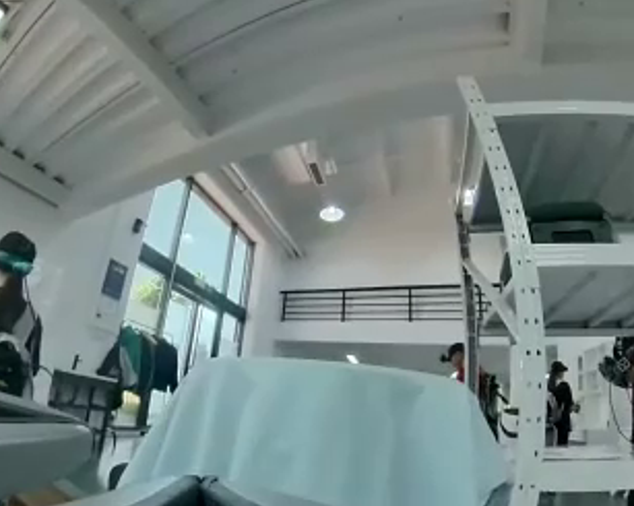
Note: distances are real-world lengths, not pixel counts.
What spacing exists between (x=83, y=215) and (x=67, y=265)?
1.819 ft

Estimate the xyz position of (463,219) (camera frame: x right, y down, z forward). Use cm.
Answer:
(60.8, -14.5, 135.3)

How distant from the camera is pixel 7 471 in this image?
0.202 feet

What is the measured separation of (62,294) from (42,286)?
0.836 ft

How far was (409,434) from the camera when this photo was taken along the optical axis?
0.208 metres

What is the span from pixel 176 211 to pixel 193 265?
37.72 inches

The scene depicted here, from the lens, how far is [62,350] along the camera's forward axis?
7.536ft

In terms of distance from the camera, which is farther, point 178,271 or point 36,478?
point 178,271

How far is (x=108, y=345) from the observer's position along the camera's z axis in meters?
2.866

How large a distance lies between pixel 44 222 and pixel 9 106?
1205mm

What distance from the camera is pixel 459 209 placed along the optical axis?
135.4 centimetres

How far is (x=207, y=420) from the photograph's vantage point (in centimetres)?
23.1

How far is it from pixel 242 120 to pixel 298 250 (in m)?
5.853

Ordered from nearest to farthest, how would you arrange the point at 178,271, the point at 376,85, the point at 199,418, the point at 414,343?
the point at 199,418
the point at 376,85
the point at 178,271
the point at 414,343

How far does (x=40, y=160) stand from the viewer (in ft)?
6.959

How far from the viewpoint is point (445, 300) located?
6644 millimetres

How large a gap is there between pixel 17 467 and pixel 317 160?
5.556 m

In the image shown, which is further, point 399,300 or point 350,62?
point 399,300

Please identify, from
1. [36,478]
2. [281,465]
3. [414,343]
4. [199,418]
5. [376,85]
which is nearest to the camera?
[36,478]

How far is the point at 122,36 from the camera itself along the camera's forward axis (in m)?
1.320

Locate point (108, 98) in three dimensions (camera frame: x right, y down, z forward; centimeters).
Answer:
(-131.9, -114.7, 177.0)

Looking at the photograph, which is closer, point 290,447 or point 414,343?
point 290,447

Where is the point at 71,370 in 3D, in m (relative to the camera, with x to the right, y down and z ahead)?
(-2.377, 1.123, 2.270)
